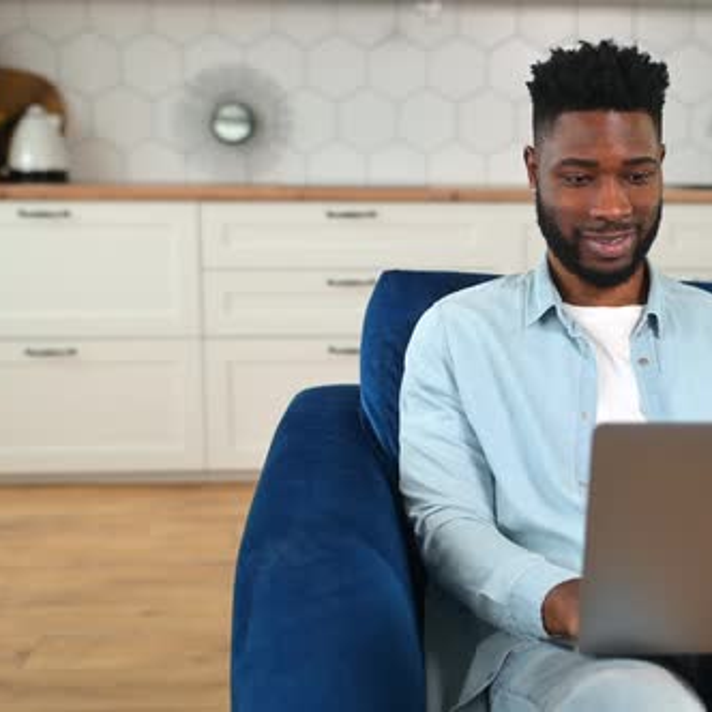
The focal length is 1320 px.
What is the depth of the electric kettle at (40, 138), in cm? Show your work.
Opposite edges: (36, 103), (36, 181)
True size: about 23.9 cm
Apparent size = 181 - 103 = 78 px
Depth = focal length * true size / apparent size = 1320 * 23.9 / 78 = 404.5 cm
